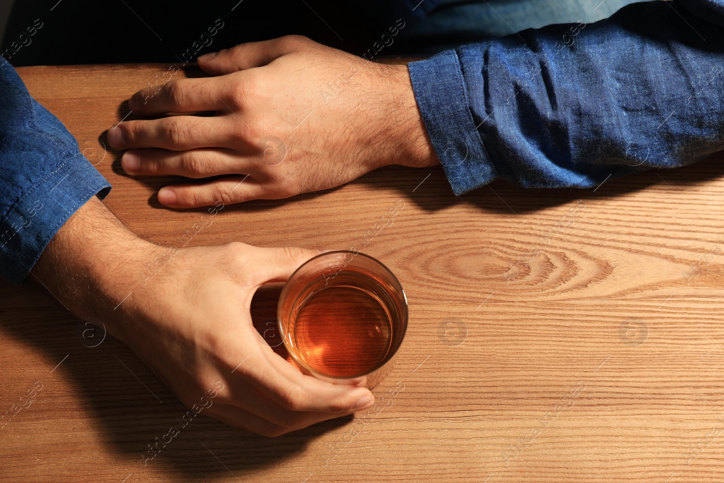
The shirt cuff at [450, 121] appears at a camera distance of 45.0 cm.
The glass rim lies at roughly 38.7 cm from the camera.
The drinking glass has a depth from the camera of 41.6 cm.
distance from the drinking glass at [342, 318] to the shirt cuff at [450, 121] is roughly 16.3 cm
In camera coordinates, the point at [525, 264] has a depth of 44.4 cm.
Relative to the camera, the point at [388, 166] sits at a depth of 47.0 cm.
